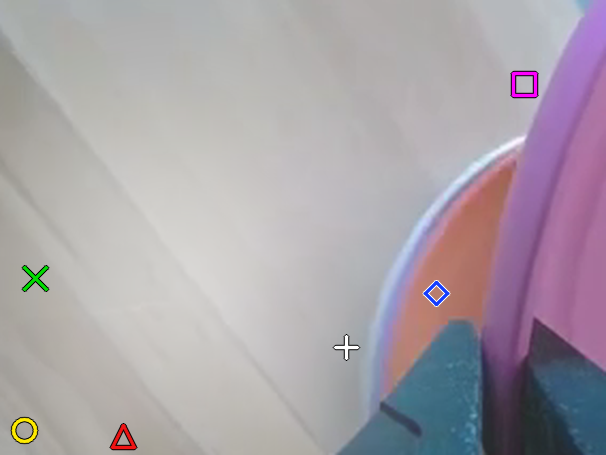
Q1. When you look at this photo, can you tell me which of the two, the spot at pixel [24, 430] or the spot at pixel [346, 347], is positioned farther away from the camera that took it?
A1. the spot at pixel [24, 430]

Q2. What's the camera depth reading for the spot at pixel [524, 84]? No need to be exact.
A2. ~274 millimetres

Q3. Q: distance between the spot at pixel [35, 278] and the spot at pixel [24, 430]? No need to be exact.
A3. ~74 millimetres

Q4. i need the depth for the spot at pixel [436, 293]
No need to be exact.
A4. ~218 millimetres

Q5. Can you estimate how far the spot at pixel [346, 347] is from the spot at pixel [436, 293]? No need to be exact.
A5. ~49 millimetres

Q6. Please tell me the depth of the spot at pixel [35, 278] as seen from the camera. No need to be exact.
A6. ~369 millimetres

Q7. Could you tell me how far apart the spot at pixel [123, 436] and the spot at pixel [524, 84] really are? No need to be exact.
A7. ~268 millimetres

